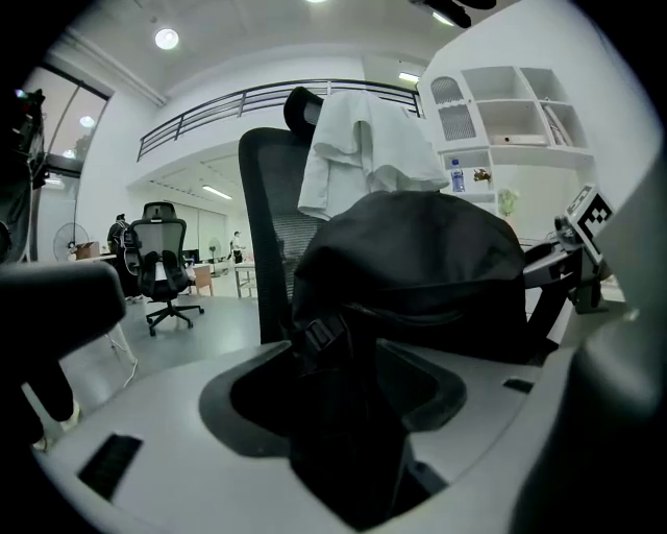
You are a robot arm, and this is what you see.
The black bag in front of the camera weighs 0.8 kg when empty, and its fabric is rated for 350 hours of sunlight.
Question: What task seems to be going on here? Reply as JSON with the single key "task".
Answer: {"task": "handling a black bag at an office chair"}

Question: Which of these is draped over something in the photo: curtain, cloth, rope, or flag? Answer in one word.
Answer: Cloth

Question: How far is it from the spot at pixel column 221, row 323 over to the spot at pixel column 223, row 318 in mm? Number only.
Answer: 147

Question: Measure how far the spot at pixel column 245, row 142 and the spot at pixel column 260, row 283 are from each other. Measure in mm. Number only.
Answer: 288

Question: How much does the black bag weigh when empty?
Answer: 0.8 kg

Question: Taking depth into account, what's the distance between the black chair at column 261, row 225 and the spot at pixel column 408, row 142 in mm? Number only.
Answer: 298

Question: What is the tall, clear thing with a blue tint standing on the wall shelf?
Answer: It is a bottle.

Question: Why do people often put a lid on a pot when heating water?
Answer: A lid traps heat and steam, so the water boils sooner.

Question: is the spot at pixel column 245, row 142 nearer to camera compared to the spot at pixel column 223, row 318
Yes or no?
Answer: Yes

